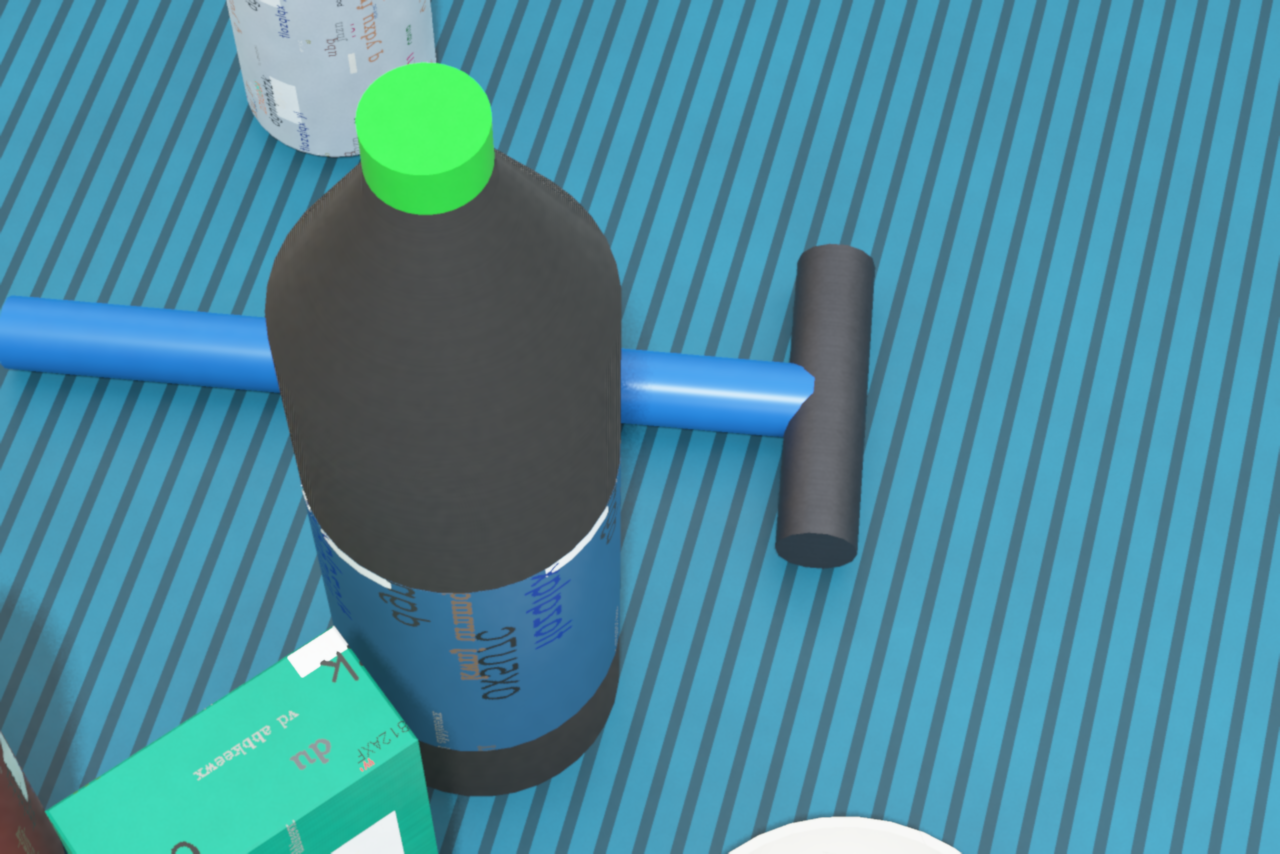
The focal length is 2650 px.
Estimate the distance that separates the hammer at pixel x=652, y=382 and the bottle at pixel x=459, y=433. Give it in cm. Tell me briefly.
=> Just about 25.6 cm.
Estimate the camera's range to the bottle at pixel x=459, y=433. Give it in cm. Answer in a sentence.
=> Its depth is about 62.8 cm.
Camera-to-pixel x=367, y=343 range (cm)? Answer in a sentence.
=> It's roughly 61.8 cm from the lens.
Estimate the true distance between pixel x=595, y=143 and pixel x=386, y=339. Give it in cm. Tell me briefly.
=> roughly 35.1 cm
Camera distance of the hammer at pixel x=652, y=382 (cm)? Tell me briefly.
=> 87.9 cm.
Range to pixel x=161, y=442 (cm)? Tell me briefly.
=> Somewhere near 89.5 cm.
